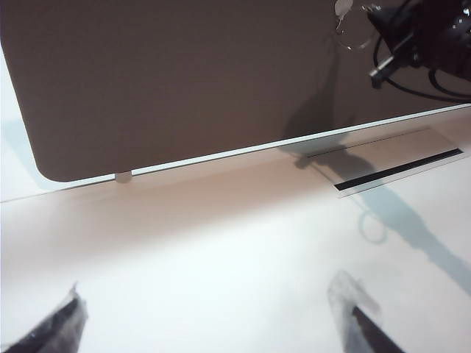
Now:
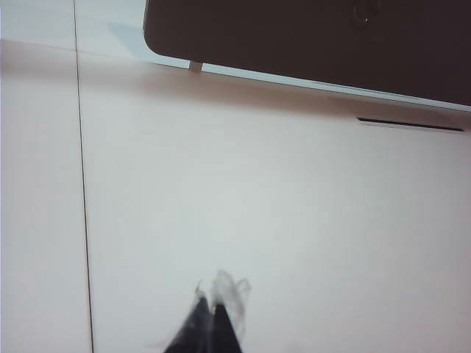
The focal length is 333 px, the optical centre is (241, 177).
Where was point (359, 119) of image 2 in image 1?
[337, 187]
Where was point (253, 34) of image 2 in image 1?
[186, 125]
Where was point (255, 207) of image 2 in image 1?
out of view
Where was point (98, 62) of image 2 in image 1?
out of view
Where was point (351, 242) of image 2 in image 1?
out of view
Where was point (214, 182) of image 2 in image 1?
out of view
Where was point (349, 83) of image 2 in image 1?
[320, 132]
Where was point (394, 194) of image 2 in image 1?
[394, 341]
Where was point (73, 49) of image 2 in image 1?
out of view
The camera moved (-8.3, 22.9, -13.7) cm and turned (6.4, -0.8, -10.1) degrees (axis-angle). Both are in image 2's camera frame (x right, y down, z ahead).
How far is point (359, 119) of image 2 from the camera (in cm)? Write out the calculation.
Same point in image 1: (337, 187)
Lens distortion: small
Without the rotation = (337, 187) rotated by (-6.4, 0.8, 10.1) degrees = (337, 242)
Shift in y = 242 − 119 = 123 px
Pixels from centre = 242 − 177 = 65 px
Depth = (focal length × move down − pixels from centre × move ahead) ÷ shift = (333 × 22.9 − 65 × (-13.7)) ÷ 123 = (7625.7 − (-890.5)) ÷ 123 = 8516.2 ÷ 123 = 69.2 cm
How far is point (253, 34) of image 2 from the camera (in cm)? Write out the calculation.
Same point in image 1: (186, 125)
Lens distortion: small
Without the rotation = (186, 125) rotated by (-6.4, 0.8, 10.1) degrees = (198, 154)
Shift in y = 154 − 34 = 120 px
Pixels from centre = 154 − 177 = -23 px
Depth = (focal length × move down − pixels from centre × move ahead) ÷ shift = (333 × 22.9 − (-23) × (-13.7)) ÷ 120 = (7625.7 − 315.1) ÷ 120 = 7310.6 ÷ 120 = 60.9 cm
